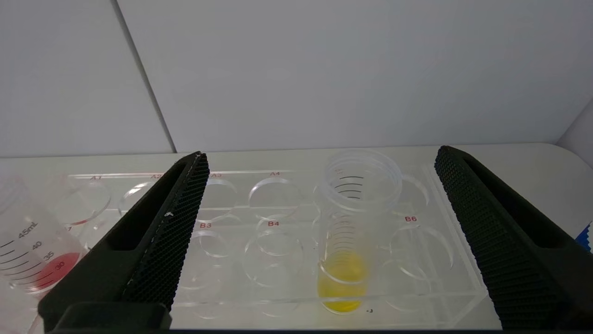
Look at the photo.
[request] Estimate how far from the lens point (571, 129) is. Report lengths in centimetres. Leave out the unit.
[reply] 30.3
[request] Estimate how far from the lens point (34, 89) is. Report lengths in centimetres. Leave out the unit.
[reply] 24.6
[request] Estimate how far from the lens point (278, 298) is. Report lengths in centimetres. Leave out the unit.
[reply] 19.2
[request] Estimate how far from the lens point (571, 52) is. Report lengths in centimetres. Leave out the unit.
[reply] 24.7
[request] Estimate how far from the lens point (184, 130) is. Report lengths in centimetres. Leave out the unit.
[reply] 28.4
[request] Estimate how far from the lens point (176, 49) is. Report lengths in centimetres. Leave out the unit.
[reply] 22.8
